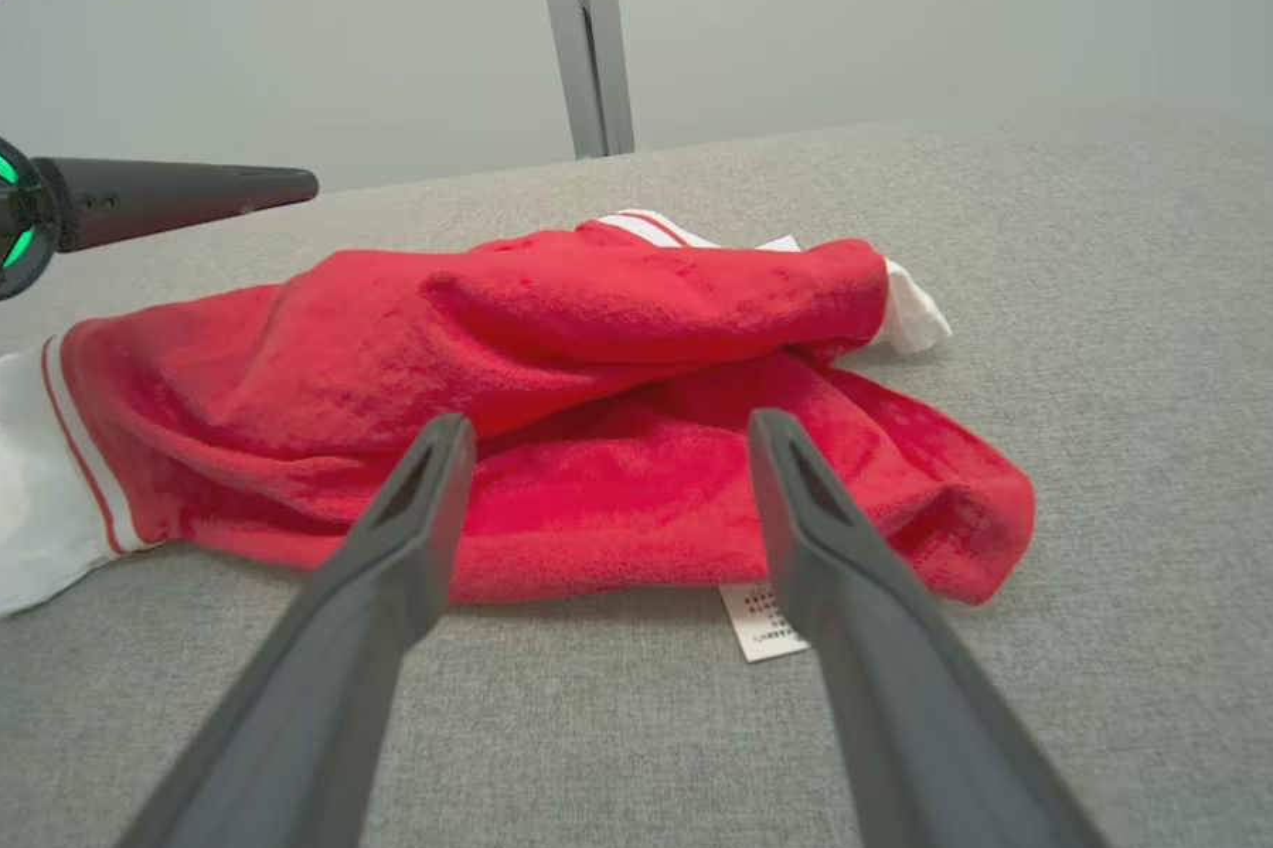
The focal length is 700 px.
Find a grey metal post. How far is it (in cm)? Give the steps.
Position in the image: (578, 12)
Opposite edges: (548, 15), (619, 6)
Size in pixels = sqrt((619 - 548)^2 + (15 - 6)^2) = 72 px
Real size ≈ 7.6 cm
Distance from the camera = focal length * real size / size in pixels = 700 * 7.6 / 72 = 73.9 cm
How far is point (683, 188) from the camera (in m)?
0.409
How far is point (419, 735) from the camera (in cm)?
19.3
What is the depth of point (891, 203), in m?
0.355
